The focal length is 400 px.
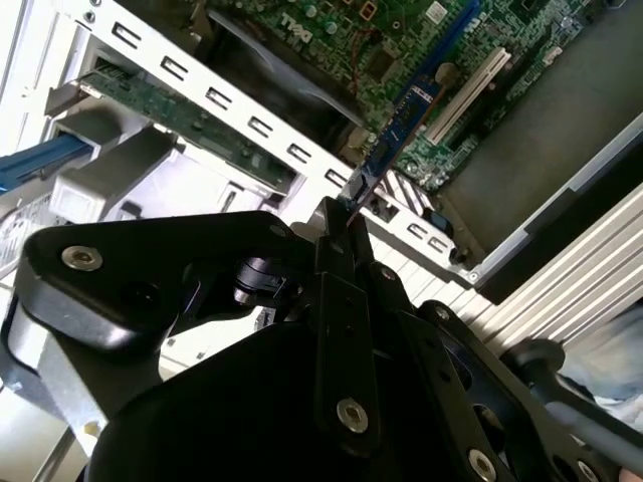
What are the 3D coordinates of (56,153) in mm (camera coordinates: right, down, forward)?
(-197, -65, 294)

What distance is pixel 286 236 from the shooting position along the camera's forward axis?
0.112m

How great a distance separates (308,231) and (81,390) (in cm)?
8.0

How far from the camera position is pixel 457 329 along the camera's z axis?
0.110 meters

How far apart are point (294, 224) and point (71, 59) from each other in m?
0.216

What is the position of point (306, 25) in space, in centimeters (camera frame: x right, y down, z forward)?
(-1.0, -16.5, 30.4)

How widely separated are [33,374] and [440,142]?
336mm

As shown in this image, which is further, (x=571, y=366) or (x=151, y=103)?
(x=571, y=366)

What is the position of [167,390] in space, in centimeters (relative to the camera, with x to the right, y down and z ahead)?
(-2.4, 2.4, 6.2)

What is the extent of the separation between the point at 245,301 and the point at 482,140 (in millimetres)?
314

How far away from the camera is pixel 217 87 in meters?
0.177

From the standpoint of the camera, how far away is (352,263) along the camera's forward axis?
114 mm

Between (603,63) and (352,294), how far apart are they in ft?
0.954

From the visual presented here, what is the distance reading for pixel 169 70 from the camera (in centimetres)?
17.4

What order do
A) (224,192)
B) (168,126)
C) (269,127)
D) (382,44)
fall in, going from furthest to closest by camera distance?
(224,192) > (382,44) > (168,126) > (269,127)

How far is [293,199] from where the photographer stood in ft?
1.272

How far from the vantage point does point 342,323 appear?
0.082m

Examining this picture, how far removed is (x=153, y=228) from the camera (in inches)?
3.44

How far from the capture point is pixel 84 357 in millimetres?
66

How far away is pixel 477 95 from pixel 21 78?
318 millimetres

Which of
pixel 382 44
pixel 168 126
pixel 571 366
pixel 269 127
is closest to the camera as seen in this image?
pixel 269 127

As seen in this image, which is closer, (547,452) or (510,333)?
(547,452)

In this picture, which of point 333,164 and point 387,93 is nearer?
point 333,164
